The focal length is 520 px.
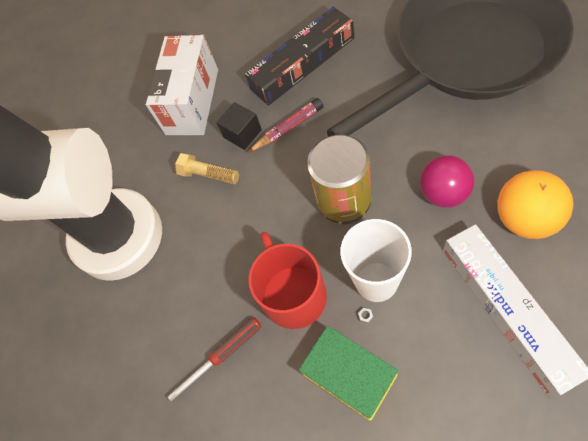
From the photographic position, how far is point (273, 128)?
2.486 feet

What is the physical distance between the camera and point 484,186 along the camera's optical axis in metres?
0.68

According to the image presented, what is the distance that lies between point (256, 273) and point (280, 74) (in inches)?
12.64

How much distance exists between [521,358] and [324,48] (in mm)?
514

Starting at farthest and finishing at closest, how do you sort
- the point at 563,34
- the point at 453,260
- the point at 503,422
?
the point at 563,34
the point at 453,260
the point at 503,422

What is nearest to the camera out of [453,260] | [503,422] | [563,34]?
[503,422]

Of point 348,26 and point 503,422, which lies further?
point 348,26

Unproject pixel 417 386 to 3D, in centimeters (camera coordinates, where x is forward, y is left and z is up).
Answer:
(59.1, -14.2, -19.1)

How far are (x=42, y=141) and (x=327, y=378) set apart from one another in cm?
39.0

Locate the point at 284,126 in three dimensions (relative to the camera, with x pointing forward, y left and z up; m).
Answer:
(0.755, 0.013, 0.138)

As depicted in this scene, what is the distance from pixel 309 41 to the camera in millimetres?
787

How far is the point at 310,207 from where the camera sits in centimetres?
71.1

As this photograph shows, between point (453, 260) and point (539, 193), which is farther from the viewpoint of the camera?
point (453, 260)

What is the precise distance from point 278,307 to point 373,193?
0.662ft

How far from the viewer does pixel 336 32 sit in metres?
0.79

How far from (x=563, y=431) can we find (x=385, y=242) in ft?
0.90

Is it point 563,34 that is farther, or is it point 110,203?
point 563,34

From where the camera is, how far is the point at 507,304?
0.58m

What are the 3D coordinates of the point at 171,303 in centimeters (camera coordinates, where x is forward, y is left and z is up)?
(68.2, 16.2, -10.9)

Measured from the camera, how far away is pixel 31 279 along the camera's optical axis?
2.397 feet

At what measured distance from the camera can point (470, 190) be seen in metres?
0.64

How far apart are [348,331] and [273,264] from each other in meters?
0.12

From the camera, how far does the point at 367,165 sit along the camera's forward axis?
60.1cm
